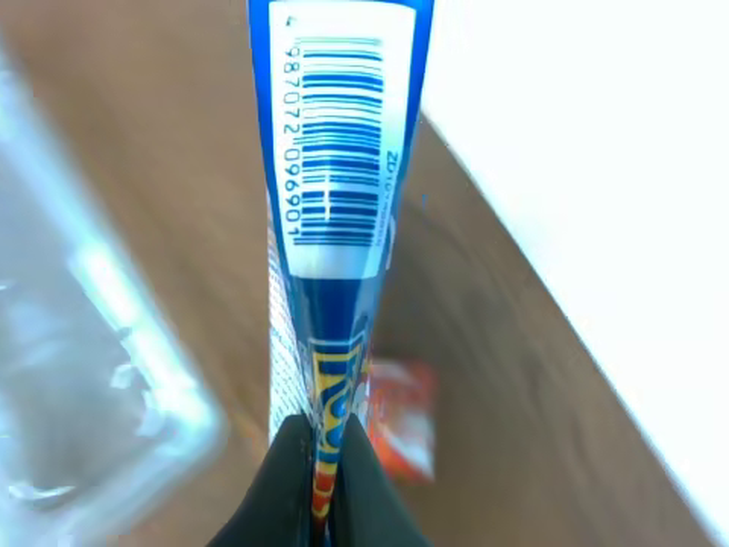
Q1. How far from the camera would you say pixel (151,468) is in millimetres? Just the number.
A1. 334

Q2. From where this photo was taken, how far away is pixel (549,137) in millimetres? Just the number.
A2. 425

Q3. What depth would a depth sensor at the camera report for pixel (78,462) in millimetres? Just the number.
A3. 314

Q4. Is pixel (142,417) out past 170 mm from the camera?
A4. yep

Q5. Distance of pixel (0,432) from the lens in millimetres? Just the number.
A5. 298

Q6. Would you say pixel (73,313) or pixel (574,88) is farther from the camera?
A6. pixel (574,88)

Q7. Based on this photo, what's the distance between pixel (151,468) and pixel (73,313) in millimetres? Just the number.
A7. 123

